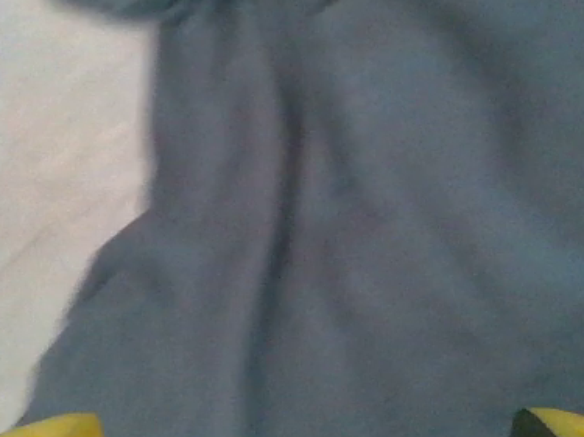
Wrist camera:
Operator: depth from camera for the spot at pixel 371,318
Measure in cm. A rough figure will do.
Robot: ~32 cm
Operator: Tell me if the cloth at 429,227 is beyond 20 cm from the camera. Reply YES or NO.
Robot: YES
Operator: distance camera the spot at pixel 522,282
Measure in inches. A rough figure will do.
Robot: ~11 in
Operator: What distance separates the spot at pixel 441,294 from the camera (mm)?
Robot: ~298 mm
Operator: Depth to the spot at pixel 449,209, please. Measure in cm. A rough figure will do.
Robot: ~30 cm
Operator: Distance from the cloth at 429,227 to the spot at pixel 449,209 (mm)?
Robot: ~14 mm
